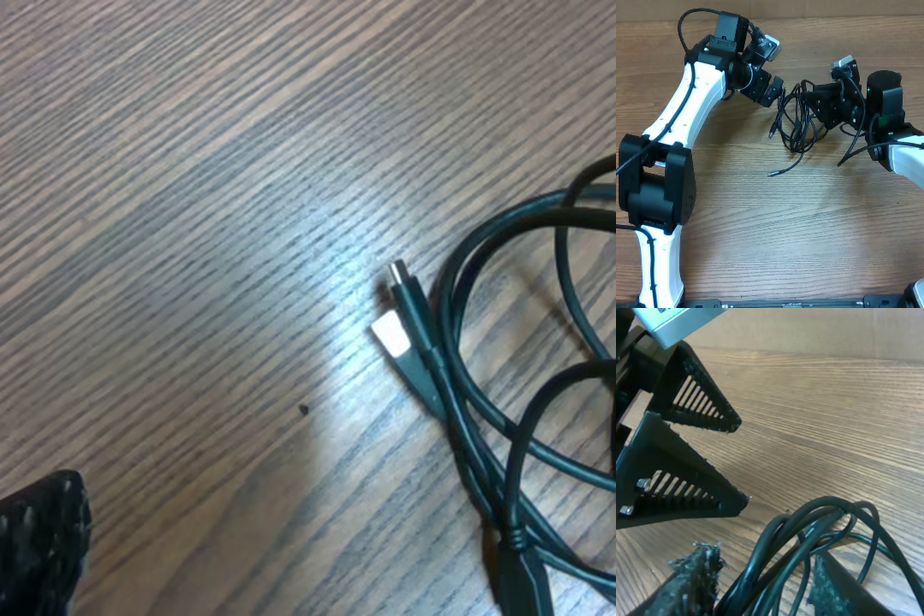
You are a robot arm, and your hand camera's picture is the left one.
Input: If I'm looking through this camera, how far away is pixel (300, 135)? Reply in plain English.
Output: Along the camera's viewing axis, pixel (300, 135) is 19.8 centimeters out.
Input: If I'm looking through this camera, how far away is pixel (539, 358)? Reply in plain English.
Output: Along the camera's viewing axis, pixel (539, 358) is 19.2 centimeters out.
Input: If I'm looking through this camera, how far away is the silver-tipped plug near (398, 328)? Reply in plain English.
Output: Along the camera's viewing axis, the silver-tipped plug near (398, 328) is 18.9 centimeters out.
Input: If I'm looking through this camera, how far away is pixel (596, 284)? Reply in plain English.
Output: Along the camera's viewing axis, pixel (596, 284) is 19.5 centimeters out.
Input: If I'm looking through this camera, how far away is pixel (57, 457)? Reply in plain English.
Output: Along the camera's viewing axis, pixel (57, 457) is 18.6 centimeters out.
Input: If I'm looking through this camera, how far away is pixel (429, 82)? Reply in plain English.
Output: Along the camera's viewing axis, pixel (429, 82) is 20.1 centimeters out.
